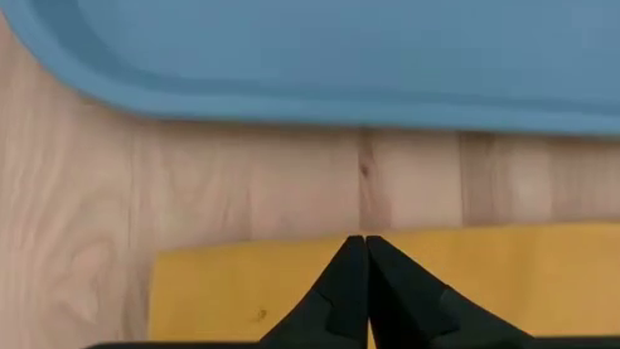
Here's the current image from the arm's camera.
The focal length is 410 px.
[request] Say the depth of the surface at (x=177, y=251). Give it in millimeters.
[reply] approximately 162 millimeters
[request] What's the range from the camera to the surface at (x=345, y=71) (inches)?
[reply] approximately 7.6 inches
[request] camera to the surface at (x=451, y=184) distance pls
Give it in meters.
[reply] approximately 0.195 meters
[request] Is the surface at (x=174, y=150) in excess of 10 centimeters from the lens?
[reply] yes
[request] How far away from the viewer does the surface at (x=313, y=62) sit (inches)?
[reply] approximately 7.5 inches
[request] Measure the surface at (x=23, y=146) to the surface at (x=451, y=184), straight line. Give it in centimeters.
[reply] approximately 18.8 centimeters
